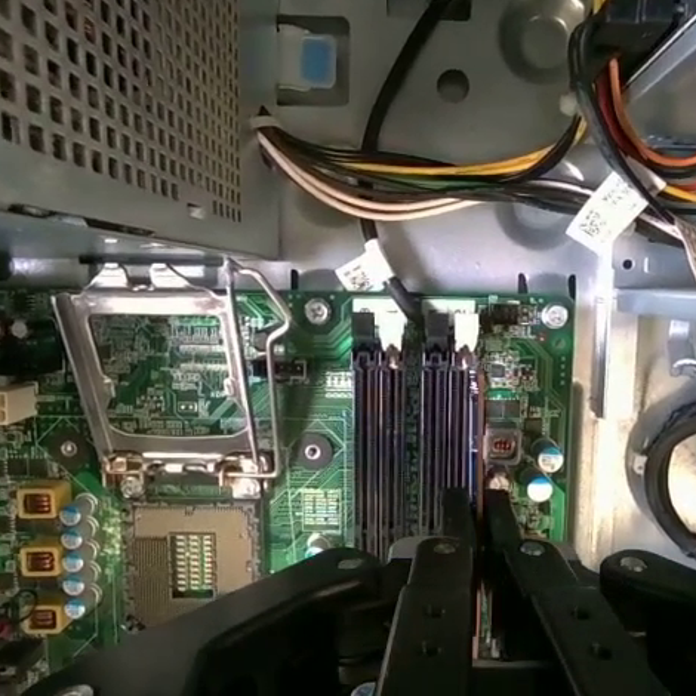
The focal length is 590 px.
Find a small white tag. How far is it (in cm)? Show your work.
Location: (366, 273)
Edge pixels: (355, 258), (383, 287)
Apparent size = √((383 − 355)² + (287 − 258)²) = 40 px
True size ≈ 1.3 cm
Depth = focal length × true size ÷ apparent size = 590 × 1.3 ÷ 40 = 19.2 cm
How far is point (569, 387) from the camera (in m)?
0.182
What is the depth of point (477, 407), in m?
0.173
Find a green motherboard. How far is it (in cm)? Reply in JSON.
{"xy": [178, 544], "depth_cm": 18.2}
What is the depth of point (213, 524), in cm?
18.1
